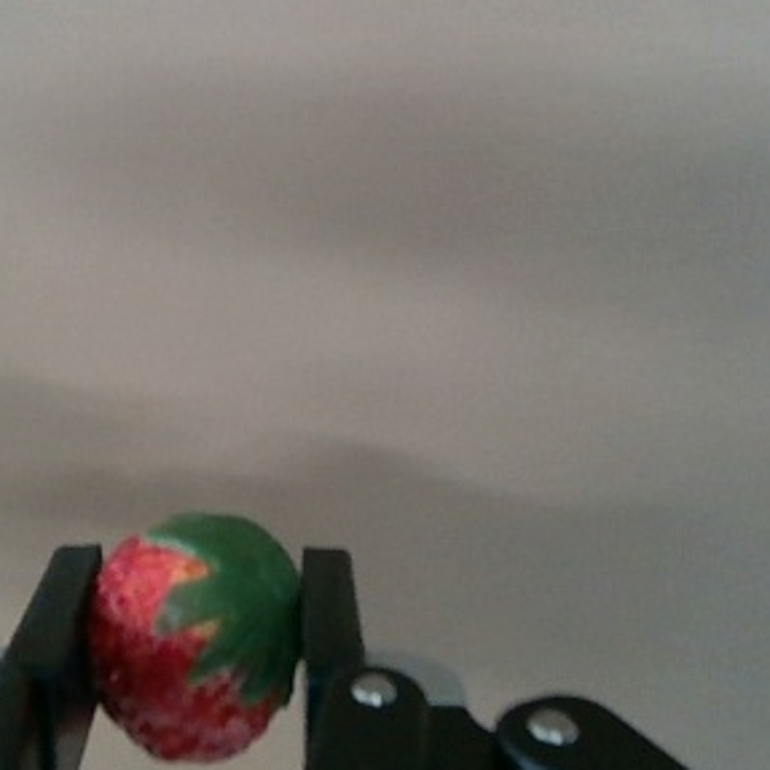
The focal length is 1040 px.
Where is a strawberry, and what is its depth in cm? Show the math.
Location: (191, 637)
Edge pixels: (193, 513), (193, 760)
Apparent size = 760 - 513 = 247 px
Physical size ≈ 3.2 cm
Distance = focal length × physical size / apparent size = 1040 × 3.2 / 247 = 13.5 cm
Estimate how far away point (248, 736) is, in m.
0.138
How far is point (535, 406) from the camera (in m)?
0.189
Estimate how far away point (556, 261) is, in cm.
18.2
